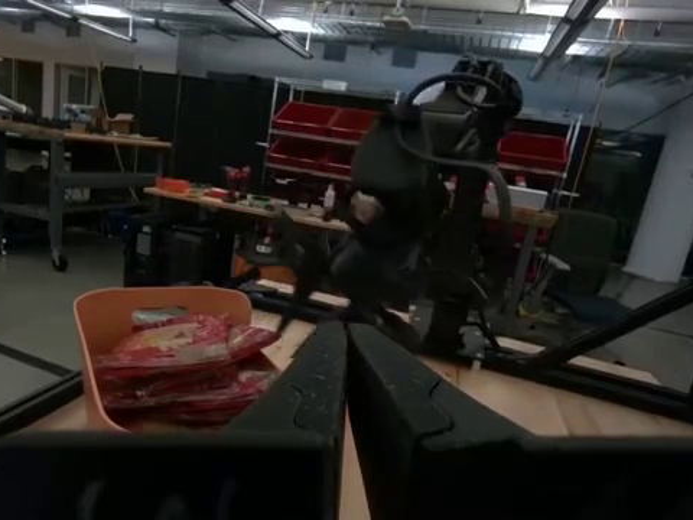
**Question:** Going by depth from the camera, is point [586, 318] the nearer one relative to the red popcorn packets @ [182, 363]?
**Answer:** no

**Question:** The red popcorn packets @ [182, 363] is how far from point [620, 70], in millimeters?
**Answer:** My estimate is 5291 millimeters.

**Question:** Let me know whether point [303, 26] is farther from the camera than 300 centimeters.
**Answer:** yes

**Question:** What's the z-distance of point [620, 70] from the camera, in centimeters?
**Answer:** 455.9 centimeters or so.

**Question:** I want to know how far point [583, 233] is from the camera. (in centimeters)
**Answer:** 335.3 centimeters, roughly.

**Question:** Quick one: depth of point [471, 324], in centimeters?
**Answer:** 78.8 centimeters from the camera.

